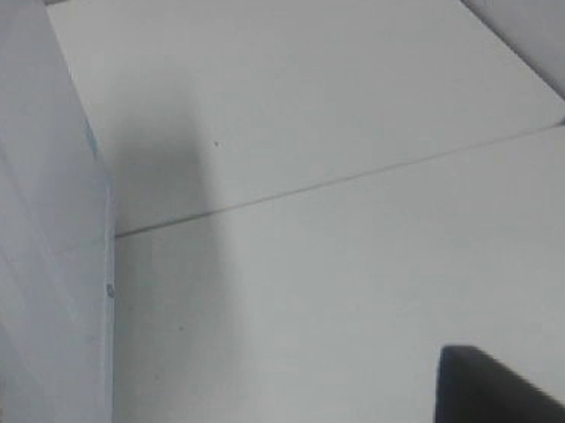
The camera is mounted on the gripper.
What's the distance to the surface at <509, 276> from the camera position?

Maybe 45.0 cm.

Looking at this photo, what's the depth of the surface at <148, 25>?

It's roughly 80.7 cm from the lens.

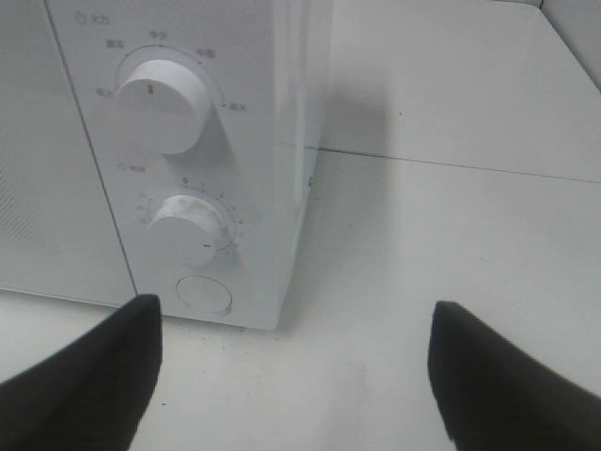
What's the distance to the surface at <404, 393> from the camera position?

Maybe 29.7 cm.

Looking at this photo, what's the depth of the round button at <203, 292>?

It's roughly 28.7 cm from the lens.

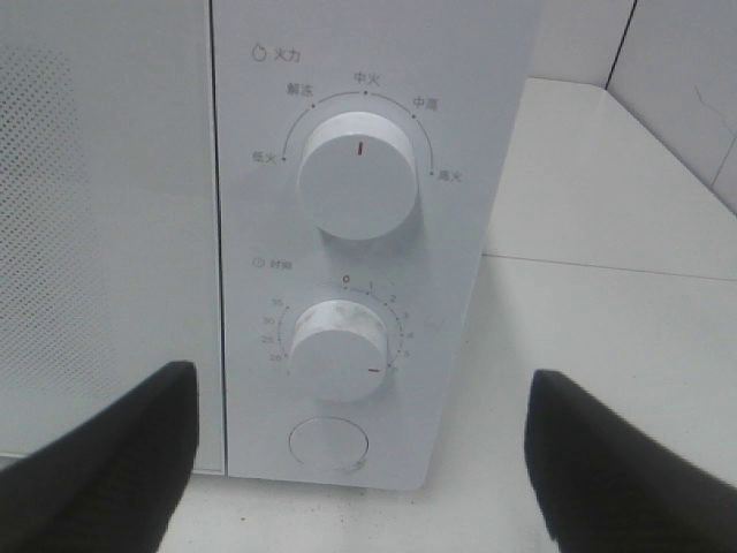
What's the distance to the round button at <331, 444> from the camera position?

Maybe 25.4 cm.

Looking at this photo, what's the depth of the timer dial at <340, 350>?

It's roughly 20.4 cm from the lens.

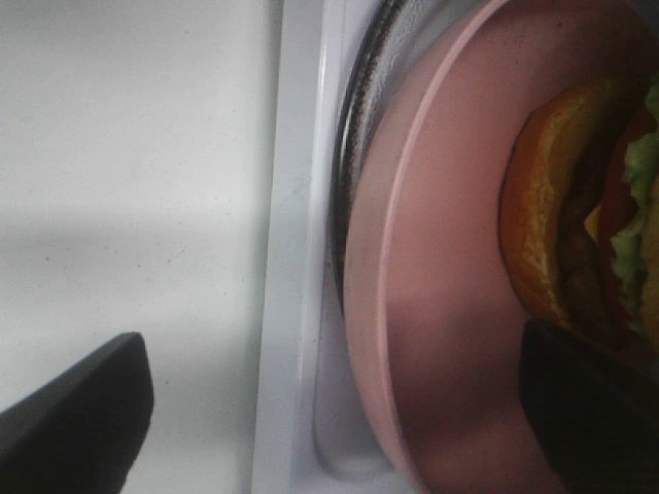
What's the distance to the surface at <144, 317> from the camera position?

Maybe 18.2 cm.

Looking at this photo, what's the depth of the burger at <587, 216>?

It's roughly 17.5 cm from the lens.

